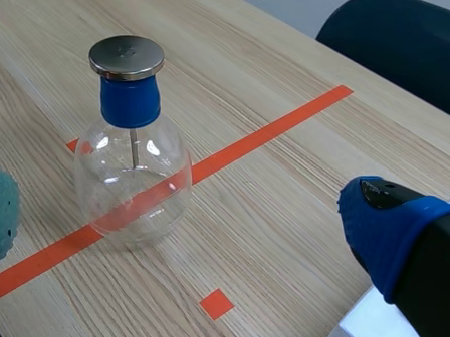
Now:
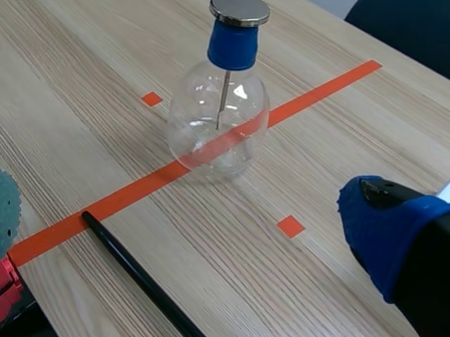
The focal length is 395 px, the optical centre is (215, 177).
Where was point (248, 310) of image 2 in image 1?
out of view
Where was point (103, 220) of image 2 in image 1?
out of view
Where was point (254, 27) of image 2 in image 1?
[148, 77]
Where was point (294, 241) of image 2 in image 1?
[218, 323]
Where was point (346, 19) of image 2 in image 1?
[317, 38]
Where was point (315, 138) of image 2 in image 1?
[263, 186]
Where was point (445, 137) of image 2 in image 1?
[420, 178]
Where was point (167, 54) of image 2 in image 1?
hidden
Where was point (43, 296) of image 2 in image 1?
out of view
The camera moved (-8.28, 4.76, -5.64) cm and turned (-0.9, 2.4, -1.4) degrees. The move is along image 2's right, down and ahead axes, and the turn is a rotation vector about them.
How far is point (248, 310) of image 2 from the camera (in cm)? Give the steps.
Match in image 1: out of view, so can't triangulate
Depth by eye ≈ 30.2 cm
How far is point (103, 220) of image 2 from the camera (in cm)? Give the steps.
Match in image 1: out of view, so can't triangulate
Depth by eye ≈ 33.9 cm
